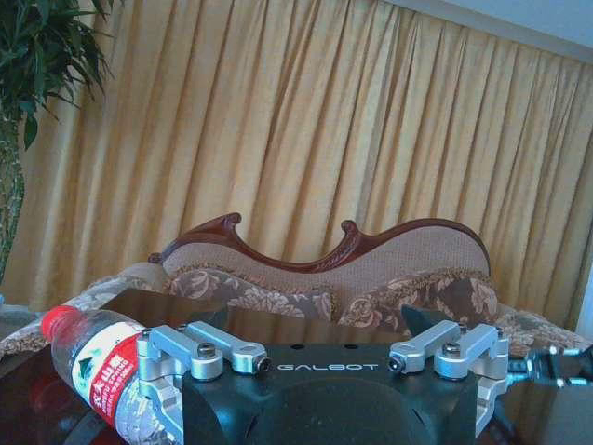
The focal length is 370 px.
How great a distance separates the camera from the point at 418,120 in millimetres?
2381

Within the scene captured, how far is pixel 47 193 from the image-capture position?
2091 millimetres

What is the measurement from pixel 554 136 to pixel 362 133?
1404 millimetres

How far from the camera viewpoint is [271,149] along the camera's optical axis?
89.24 inches

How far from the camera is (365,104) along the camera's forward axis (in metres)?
2.309

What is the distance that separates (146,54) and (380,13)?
1.443 m

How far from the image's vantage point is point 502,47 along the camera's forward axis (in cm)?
245.0

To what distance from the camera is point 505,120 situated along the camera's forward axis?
2.472m

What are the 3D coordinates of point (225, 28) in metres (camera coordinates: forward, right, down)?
(2.186, -0.422, -1.157)

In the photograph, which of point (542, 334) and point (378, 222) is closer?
point (542, 334)

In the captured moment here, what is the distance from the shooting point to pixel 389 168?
239.4 centimetres

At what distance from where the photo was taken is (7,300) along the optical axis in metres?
2.107

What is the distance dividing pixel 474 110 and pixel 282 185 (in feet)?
4.562

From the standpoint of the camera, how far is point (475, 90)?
2.445m

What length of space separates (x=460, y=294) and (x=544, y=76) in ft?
6.203

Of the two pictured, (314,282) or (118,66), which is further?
(118,66)

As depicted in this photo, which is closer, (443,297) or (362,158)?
(443,297)

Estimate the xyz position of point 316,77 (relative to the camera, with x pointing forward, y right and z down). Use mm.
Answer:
(2282, 121, -900)

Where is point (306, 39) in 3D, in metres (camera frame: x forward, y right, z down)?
(2.261, 0.063, -1.128)

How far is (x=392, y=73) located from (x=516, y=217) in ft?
4.315

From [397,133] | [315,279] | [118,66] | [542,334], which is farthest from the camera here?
[397,133]

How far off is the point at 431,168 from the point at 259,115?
3.877ft

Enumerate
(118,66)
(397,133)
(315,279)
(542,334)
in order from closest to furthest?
(542,334), (315,279), (118,66), (397,133)
